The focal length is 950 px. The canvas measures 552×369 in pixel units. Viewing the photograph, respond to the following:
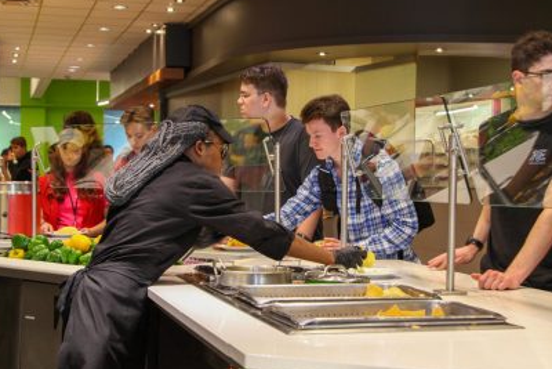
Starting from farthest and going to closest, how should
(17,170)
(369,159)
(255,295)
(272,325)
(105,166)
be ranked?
(17,170) → (105,166) → (369,159) → (255,295) → (272,325)

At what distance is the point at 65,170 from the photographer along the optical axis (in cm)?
527

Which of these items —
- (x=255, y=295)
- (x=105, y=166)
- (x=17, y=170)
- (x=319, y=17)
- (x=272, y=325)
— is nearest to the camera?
(x=272, y=325)

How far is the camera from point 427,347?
211 centimetres

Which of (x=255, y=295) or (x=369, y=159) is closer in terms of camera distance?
(x=255, y=295)

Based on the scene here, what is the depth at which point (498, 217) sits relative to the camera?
3740mm

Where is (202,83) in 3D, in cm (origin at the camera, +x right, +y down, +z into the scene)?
(-94, -129, 1208)

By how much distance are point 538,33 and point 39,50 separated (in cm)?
1297

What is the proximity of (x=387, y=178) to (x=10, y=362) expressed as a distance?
1.95 meters

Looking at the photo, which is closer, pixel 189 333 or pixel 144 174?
pixel 189 333

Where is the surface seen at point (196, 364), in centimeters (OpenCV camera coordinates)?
(-23, 53, 280)

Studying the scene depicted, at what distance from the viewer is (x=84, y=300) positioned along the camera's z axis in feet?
10.7

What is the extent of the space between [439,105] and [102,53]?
1257 cm

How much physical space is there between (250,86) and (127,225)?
5.38ft

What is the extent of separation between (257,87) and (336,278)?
1.70 m

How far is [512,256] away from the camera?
3725 mm

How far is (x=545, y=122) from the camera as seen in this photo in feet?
8.49

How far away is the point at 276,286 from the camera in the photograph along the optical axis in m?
2.99

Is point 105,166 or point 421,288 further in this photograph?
point 105,166

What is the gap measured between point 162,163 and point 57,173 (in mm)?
2151

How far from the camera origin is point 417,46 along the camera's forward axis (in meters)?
8.94

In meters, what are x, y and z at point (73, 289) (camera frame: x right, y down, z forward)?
(-0.72, 0.38, 3.37)

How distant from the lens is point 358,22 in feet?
29.0
